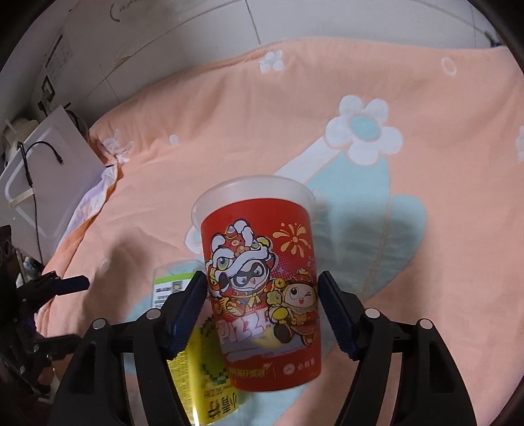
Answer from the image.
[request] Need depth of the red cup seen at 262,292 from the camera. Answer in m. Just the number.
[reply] 0.090
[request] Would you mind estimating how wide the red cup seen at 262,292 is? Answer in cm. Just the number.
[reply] 5.9
